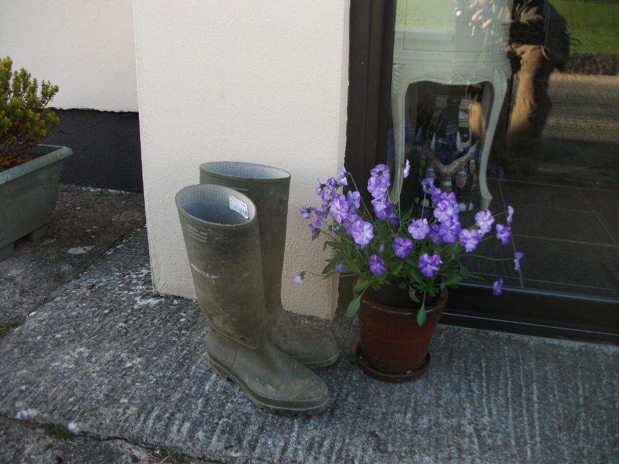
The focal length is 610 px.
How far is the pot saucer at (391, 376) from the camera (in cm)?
218.8
